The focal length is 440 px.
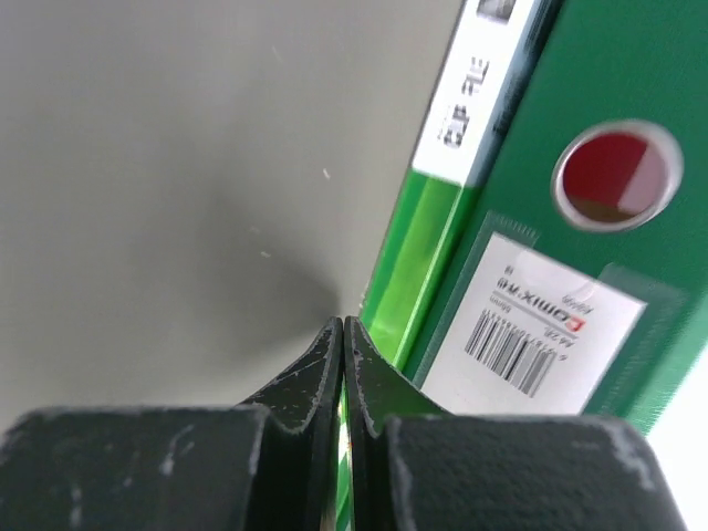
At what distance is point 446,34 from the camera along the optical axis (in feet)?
0.42

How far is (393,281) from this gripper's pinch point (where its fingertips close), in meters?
0.03

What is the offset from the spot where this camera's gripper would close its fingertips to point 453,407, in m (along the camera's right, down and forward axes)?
(0.038, 0.028, 0.002)

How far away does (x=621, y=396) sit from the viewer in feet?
0.38

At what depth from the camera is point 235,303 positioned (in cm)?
12.2

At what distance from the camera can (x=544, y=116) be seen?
13.1cm

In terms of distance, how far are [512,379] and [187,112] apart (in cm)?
11.9

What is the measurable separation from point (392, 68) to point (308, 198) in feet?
0.14

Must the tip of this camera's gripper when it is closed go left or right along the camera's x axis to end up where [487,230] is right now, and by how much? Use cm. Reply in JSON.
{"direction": "right", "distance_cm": 4.8}

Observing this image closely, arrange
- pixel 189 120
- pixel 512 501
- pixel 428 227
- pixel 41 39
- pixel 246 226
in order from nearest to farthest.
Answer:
pixel 512 501 → pixel 41 39 → pixel 189 120 → pixel 246 226 → pixel 428 227

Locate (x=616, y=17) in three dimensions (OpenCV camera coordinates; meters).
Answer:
(0.073, -0.070, 0.119)

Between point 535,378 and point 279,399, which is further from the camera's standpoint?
point 535,378

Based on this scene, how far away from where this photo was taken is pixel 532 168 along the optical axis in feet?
0.44

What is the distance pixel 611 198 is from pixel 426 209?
54 millimetres

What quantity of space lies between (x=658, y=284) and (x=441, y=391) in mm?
75

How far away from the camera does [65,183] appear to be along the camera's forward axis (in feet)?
0.27

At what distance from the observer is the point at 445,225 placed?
146mm

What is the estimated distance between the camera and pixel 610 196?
0.387ft

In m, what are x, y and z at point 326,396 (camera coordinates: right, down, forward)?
(-0.005, 0.024, 0.082)

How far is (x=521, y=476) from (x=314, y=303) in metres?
0.11

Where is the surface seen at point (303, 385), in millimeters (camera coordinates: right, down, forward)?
(-10, 23, 87)

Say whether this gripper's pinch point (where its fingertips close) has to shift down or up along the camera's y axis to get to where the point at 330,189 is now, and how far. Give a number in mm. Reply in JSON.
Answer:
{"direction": "up", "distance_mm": 43}

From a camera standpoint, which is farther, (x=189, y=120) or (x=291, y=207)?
(x=291, y=207)

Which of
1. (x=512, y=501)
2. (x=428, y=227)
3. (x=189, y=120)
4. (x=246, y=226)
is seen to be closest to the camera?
(x=512, y=501)

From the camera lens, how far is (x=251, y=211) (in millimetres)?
113

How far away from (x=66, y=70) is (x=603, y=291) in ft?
0.44

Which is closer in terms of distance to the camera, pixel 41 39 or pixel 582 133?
pixel 41 39
